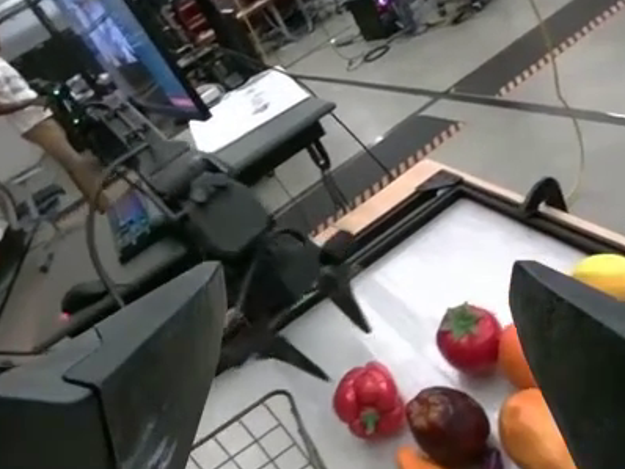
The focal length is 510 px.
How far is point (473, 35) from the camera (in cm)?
470.7
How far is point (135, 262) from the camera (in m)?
1.101
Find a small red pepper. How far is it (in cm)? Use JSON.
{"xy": [366, 397], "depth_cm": 52.9}
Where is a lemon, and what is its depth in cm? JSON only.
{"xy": [610, 273], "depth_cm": 52.4}
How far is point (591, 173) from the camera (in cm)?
228.2
